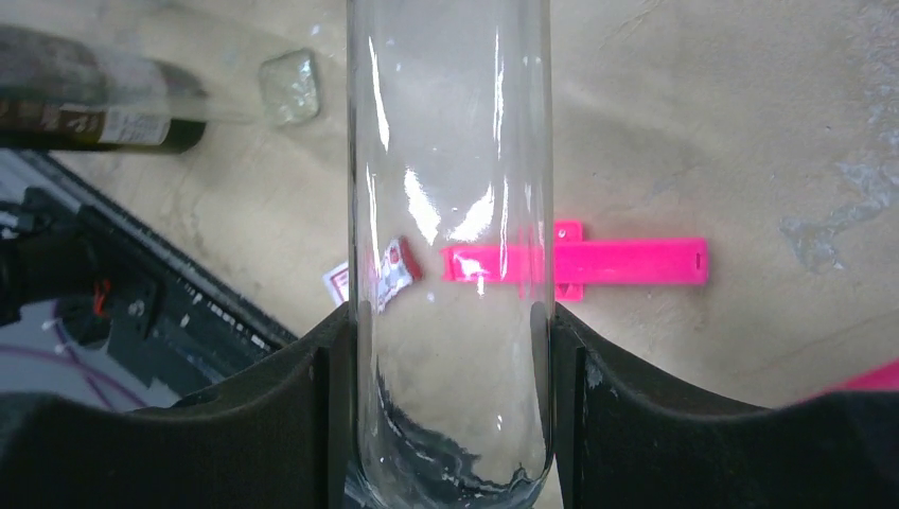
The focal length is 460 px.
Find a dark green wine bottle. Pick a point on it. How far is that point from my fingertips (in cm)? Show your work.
Where the fingertips would meet: pixel (453, 309), depth ≈ 15.0 cm
Dark green wine bottle: pixel (64, 79), depth ≈ 27.9 cm
Forward = object depth - fingertip depth = 27.9 - 15.0 = 12.9 cm
Right of the fingertips ≈ -24.0 cm
Down from the fingertips ≈ -12.8 cm
Distance = √(forward² + right² + down²) = √(12.9² + (-24.0)² + (-12.8)²) = 30.1 cm
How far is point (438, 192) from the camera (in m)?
0.124
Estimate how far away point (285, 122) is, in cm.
35.2
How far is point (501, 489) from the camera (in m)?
0.118
